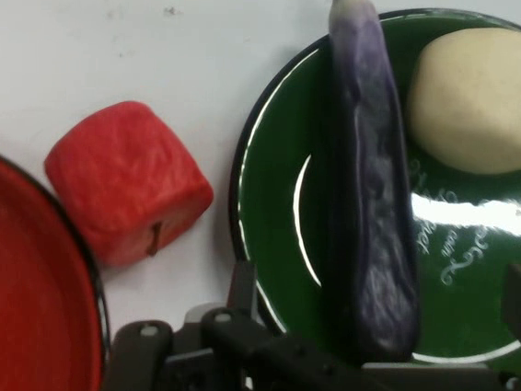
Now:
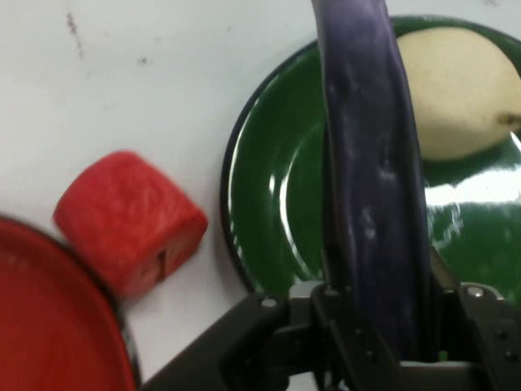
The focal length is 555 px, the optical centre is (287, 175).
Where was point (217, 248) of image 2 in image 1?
[217, 227]
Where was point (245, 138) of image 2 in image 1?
[268, 113]
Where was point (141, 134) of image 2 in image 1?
[154, 91]
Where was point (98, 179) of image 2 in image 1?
[103, 129]
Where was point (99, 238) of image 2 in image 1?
[93, 194]
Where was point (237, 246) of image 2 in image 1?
[241, 228]
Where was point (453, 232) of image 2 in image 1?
[475, 254]
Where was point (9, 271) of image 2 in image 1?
out of view
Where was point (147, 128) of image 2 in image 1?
[162, 85]
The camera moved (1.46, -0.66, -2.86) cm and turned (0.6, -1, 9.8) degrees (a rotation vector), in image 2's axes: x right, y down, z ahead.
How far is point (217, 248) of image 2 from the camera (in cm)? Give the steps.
In image 1: (217, 227)
Lens distortion: small
Corrected for the turn = (217, 227) rotated by (-0.6, 1, -9.8) degrees = (237, 243)
Shift in x = 237 - 217 = 20 px
Pixels from centre = 237 - 287 = -50 px
Depth = (focal length * move right - pixels from centre * move ahead) / shift = (555 * 1.46 - (-50) * (-2.86)) / 20 = (810.3 - 143) / 20 = 667.3 / 20 = 33.4 cm
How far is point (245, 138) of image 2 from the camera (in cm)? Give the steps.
In image 1: (268, 113)
Lens distortion: small
Corrected for the turn = (268, 113) rotated by (-0.6, 1, -9.8) degrees = (268, 122)
Shift in x = 268 - 245 = 23 px
Pixels from centre = 268 - 287 = -19 px
Depth = (focal length * move right - pixels from centre * move ahead) / shift = (555 * 1.46 - (-19) * (-2.86)) / 23 = (810.3 - 54.34) / 23 = 755.96 / 23 = 32.9 cm
